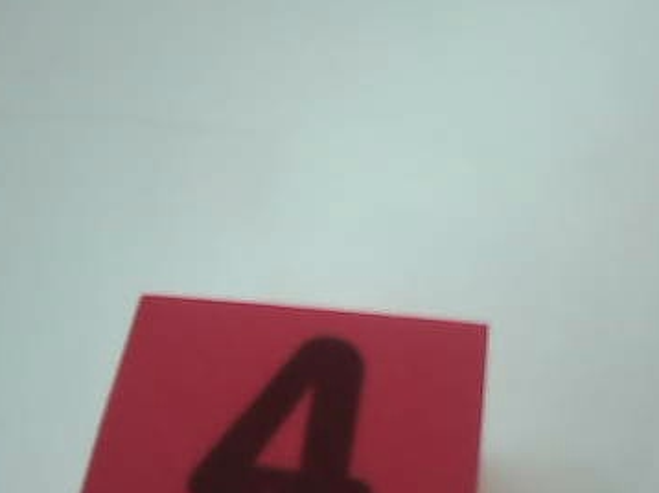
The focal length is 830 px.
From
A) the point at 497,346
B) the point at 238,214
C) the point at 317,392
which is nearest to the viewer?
the point at 317,392

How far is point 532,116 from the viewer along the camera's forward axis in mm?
193

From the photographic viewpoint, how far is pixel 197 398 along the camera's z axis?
4.14 inches

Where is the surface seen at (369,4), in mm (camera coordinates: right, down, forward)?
(10, -62, 218)

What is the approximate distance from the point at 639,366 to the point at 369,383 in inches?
3.00

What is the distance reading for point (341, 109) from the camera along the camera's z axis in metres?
0.20

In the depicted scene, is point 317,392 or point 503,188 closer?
point 317,392

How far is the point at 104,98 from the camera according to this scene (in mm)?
210

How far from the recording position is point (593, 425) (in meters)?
0.15

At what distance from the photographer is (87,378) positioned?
6.68 inches

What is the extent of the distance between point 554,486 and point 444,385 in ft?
0.19

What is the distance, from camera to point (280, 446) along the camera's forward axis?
101mm

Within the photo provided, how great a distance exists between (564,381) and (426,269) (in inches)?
1.43

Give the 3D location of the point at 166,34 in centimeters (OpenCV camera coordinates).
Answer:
(-4.2, -5.5, 22.0)

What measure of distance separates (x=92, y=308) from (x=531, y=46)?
0.393ft

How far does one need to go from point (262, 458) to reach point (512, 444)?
0.07 m

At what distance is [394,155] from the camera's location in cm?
19.1

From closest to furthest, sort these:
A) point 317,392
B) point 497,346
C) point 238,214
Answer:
1. point 317,392
2. point 497,346
3. point 238,214

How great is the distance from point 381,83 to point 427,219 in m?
0.04

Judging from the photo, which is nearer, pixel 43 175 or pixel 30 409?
pixel 30 409

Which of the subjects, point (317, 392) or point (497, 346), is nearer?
point (317, 392)

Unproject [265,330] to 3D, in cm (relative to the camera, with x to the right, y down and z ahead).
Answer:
(-0.8, 1.1, 11.0)

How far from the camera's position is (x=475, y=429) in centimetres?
10.1
